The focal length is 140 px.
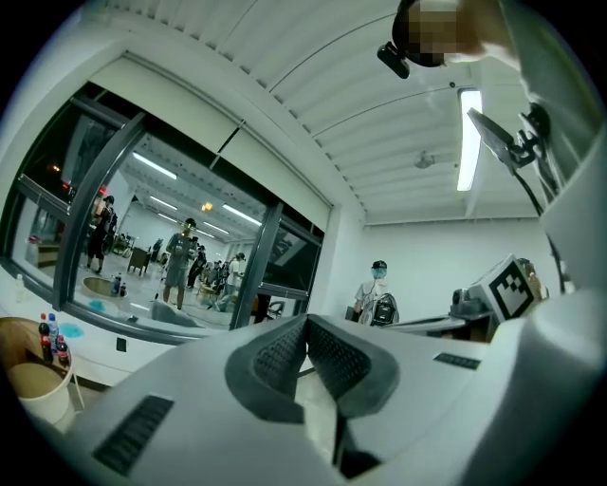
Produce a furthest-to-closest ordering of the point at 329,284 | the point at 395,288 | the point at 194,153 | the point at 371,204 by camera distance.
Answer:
the point at 371,204 > the point at 395,288 > the point at 329,284 > the point at 194,153

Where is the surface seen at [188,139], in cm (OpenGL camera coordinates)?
(-116.0, 108.1, -101.4)

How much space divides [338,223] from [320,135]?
123.2 centimetres

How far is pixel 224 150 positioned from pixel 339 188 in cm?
158.5

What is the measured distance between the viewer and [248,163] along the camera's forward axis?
124.6cm

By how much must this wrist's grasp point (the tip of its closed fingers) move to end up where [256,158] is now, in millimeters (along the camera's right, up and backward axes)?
(-485, 950, -1203)

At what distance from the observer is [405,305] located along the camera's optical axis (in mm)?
1933

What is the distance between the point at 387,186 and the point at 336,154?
3.113 feet

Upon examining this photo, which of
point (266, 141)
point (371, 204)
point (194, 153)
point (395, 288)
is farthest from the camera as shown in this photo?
point (371, 204)

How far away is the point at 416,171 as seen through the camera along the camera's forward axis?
146.7 cm

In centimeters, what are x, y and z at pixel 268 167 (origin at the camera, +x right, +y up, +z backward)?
(-36.8, 85.2, -142.8)

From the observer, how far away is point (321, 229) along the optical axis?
82.98 inches

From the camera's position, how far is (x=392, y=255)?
7.705 feet

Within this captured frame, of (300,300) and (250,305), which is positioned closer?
(250,305)

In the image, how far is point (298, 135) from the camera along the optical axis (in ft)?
4.56

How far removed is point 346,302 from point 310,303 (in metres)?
0.71

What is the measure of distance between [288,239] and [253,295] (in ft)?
2.56

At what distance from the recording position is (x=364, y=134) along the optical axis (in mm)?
1285

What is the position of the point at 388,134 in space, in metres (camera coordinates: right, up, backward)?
(0.933, 1.211, -1.184)

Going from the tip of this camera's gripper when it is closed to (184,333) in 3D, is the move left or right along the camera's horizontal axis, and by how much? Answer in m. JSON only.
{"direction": "left", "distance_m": 1.126}

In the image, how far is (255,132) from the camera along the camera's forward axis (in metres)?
1.24

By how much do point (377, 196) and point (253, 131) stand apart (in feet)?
6.82

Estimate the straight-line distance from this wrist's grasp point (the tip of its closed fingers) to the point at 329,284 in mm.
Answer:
1850

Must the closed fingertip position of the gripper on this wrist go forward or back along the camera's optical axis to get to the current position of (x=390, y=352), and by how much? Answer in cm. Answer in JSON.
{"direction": "back", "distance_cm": 5.5}

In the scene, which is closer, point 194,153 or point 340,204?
point 194,153

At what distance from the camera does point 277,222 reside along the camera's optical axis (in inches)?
62.04

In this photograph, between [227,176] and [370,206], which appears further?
[370,206]
